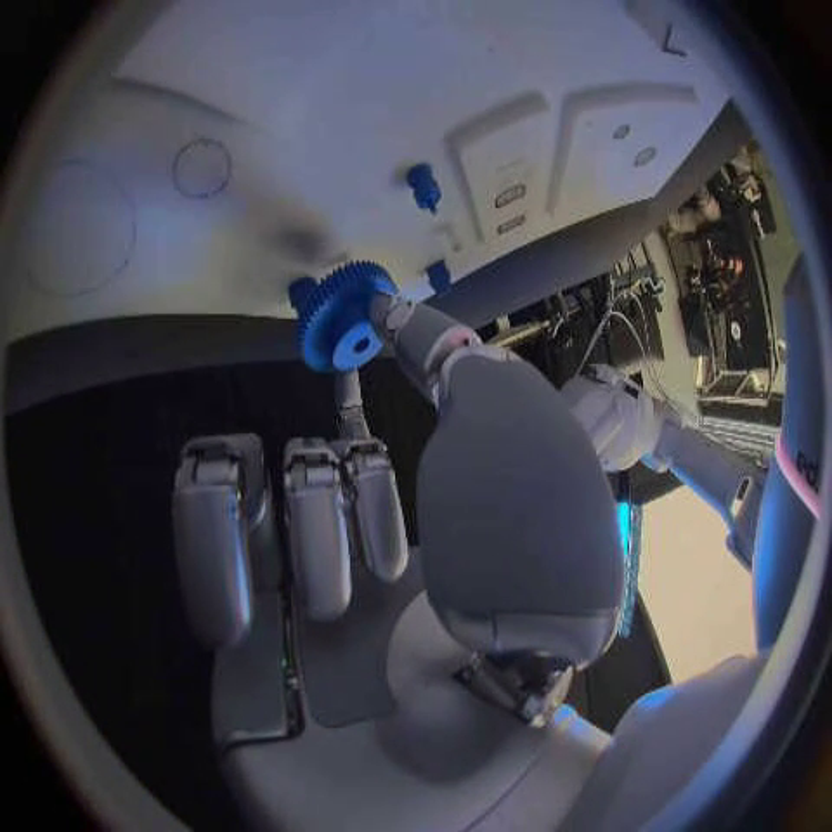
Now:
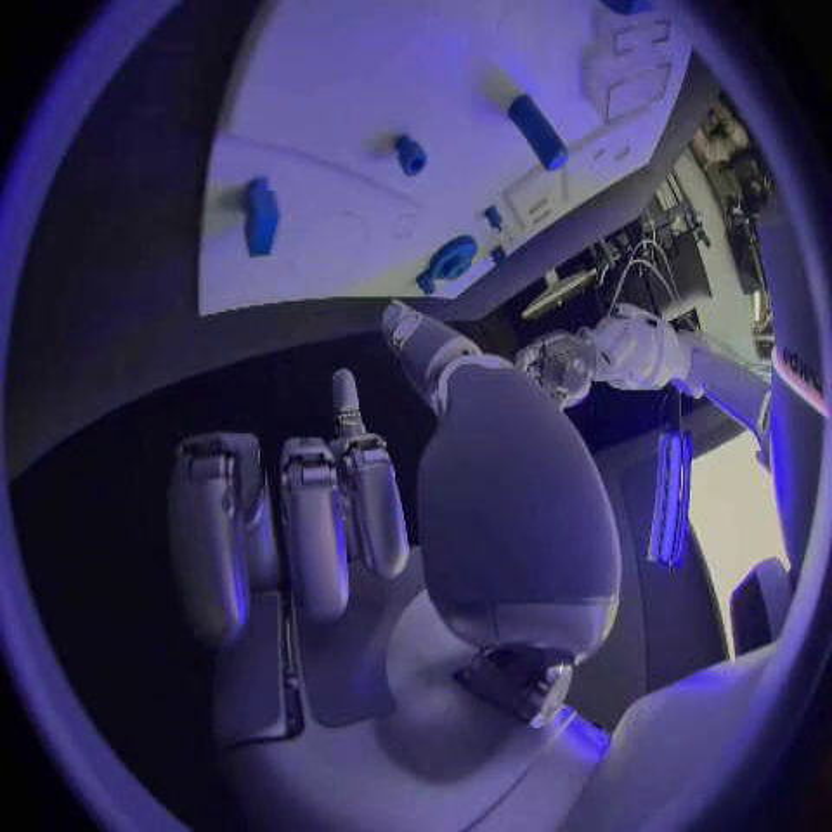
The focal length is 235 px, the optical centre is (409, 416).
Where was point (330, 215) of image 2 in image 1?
out of view
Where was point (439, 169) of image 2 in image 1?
out of view
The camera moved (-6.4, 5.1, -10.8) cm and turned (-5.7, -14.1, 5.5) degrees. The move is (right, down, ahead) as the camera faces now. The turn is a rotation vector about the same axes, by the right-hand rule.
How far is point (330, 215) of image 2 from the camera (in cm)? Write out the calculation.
In image 1: out of view, so can't triangulate
Estimated depth ≈ 12.1 cm
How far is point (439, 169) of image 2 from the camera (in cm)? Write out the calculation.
In image 1: out of view, so can't triangulate
Estimated depth ≈ 12.1 cm
